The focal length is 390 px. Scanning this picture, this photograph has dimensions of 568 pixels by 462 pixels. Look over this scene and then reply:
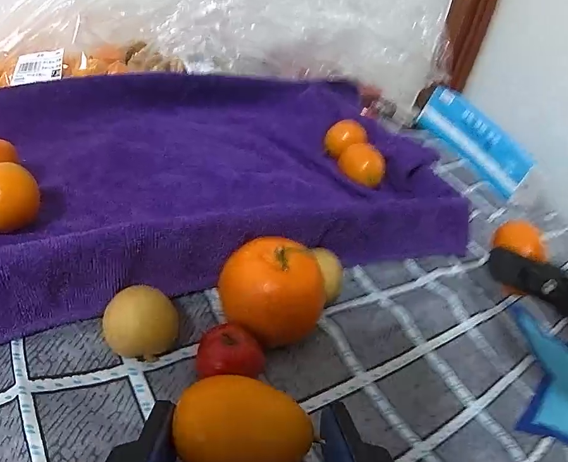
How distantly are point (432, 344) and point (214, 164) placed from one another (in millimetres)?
170

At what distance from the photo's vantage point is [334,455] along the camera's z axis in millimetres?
91

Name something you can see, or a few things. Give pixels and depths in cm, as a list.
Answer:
- oval yellow-orange fruit [241,429]: 8.9 cm
- small red fruit [229,350]: 12.4 cm

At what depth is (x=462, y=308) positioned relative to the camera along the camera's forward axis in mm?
210

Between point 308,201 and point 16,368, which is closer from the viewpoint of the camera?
point 16,368

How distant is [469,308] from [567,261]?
222 millimetres

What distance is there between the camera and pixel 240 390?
0.322 ft

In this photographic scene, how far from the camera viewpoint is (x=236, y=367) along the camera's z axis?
12.2cm

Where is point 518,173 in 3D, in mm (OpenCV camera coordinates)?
(247, -74, 358)

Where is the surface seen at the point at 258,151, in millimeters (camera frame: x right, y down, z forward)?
(-18, -59, 283)

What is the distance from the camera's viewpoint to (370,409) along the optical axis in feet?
0.451

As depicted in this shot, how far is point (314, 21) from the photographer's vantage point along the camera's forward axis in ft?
1.200

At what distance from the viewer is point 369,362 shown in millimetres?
158

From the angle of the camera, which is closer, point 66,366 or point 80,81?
point 66,366

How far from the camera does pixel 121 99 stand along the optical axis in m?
0.278

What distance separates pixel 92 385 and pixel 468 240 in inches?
9.86

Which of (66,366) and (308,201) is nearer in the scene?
(66,366)

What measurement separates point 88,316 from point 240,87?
0.263m
